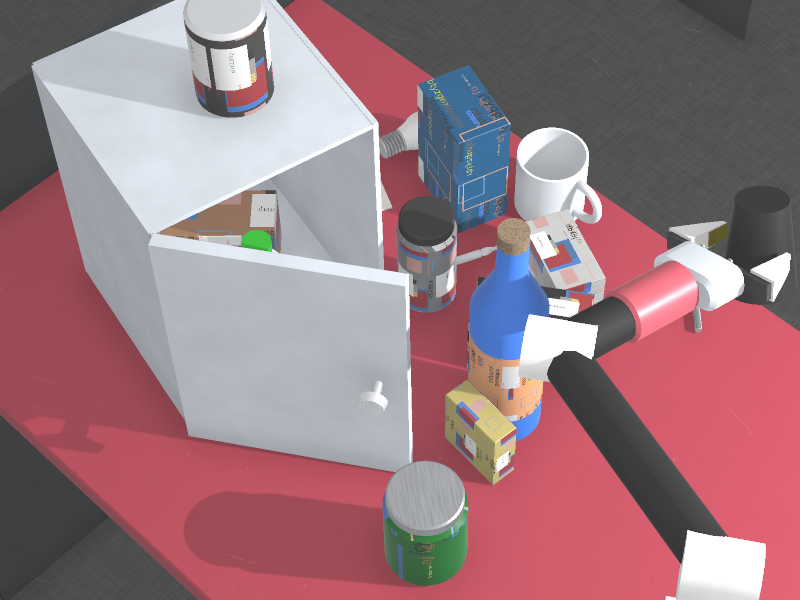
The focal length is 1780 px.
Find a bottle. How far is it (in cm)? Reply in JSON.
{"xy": [505, 329], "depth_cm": 166.6}
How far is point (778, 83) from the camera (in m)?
3.098
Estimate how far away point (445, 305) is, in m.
1.913
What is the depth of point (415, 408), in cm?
184.7
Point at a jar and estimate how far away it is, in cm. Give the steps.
Position in the image: (428, 252)
Opposite edges: (397, 254), (456, 254)
Apparent size = 456 - 397 = 59 px
Real size ≈ 6.1 cm
Distance from the camera = focal length × real size / apparent size = 1780 × 6.1 / 59 = 184.0 cm
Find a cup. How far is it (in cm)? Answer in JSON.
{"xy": [762, 236], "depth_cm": 159.1}
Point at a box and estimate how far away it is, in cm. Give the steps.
Position in the image: (480, 432)
Opposite edges: (445, 397), (513, 465)
Apparent size = √((513 - 445)² + (465 - 397)²) = 96 px
Real size ≈ 10.0 cm
Distance from the camera = focal length × real size / apparent size = 1780 × 10.0 / 96 = 185.4 cm
